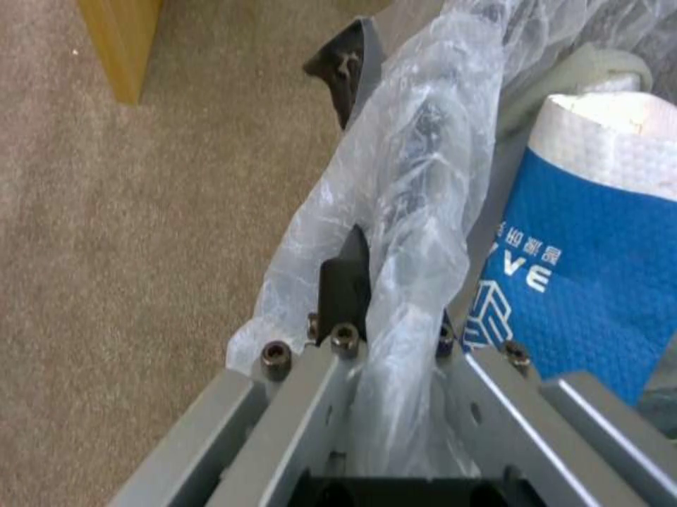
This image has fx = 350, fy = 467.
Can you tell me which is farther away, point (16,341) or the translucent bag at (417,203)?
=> Point (16,341).
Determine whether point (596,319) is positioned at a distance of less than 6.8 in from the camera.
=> Yep.
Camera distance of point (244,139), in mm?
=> 452 mm.
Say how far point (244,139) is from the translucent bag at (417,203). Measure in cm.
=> 38.9 cm.
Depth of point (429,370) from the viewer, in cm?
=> 9.6 cm.
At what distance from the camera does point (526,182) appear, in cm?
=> 14.1 cm.
